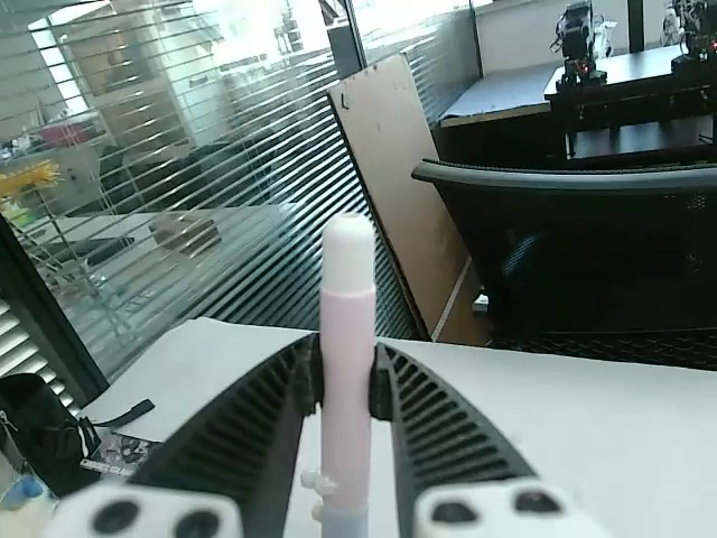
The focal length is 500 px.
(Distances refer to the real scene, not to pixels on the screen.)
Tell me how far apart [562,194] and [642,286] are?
18.6cm

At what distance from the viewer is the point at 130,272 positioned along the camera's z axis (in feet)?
2.666

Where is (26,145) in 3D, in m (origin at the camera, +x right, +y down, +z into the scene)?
(-0.457, -0.166, 0.674)

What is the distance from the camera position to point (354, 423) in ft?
0.424

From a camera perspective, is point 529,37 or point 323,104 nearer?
point 323,104

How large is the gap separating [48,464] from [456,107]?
4.940ft

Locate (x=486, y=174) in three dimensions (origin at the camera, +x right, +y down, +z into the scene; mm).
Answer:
(137, -110, 585)

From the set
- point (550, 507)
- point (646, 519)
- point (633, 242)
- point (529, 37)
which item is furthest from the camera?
point (529, 37)

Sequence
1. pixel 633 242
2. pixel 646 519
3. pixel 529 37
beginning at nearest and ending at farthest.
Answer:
pixel 646 519 < pixel 633 242 < pixel 529 37

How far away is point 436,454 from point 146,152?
852 mm

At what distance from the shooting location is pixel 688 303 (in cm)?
62.6

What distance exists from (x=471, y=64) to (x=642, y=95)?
30.57 inches

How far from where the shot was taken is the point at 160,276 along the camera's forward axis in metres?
0.859

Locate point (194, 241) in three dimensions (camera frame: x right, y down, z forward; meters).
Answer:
(-0.314, -0.050, 0.912)

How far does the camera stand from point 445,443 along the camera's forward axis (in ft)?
0.309

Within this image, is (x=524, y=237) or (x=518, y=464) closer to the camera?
(x=518, y=464)

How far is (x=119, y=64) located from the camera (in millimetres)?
777

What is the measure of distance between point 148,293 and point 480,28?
1.607 meters

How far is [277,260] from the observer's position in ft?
3.543

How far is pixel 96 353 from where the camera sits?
768mm

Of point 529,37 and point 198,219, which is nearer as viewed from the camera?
point 198,219

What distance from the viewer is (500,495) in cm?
7.8

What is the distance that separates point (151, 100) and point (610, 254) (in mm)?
727
